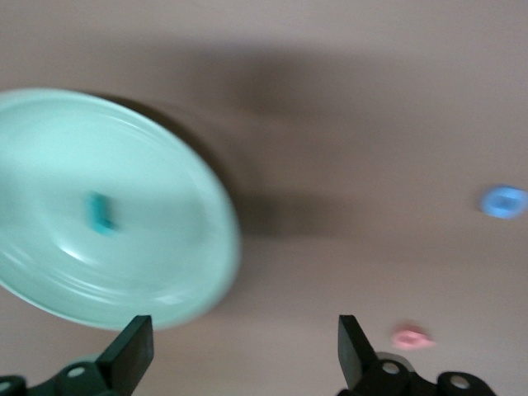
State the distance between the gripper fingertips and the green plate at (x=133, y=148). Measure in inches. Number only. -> 5.2
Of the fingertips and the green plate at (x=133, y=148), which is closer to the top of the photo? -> the green plate at (x=133, y=148)
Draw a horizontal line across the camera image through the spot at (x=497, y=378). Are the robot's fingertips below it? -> no
